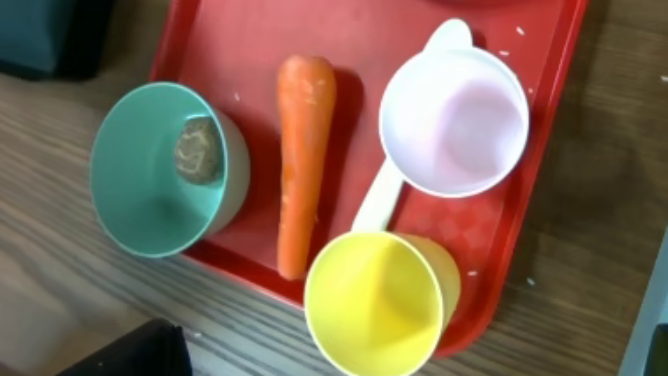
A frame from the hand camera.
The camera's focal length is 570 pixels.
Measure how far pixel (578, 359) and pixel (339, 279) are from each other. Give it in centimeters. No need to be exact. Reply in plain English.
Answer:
Straight-line distance, pixel (578, 359) to pixel (339, 279): 15 cm.
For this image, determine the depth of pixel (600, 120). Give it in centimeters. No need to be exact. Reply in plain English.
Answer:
In camera coordinates, pixel (600, 120) has a depth of 32 cm.
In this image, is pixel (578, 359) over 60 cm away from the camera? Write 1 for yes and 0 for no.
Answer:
0
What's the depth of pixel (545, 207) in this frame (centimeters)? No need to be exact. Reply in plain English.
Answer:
The depth at pixel (545, 207) is 34 cm.
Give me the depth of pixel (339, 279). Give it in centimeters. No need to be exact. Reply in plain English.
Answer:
Measured from the camera, pixel (339, 279) is 34 cm away.
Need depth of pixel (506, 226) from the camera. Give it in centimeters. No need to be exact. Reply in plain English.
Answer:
By my estimate, pixel (506, 226) is 33 cm from the camera.
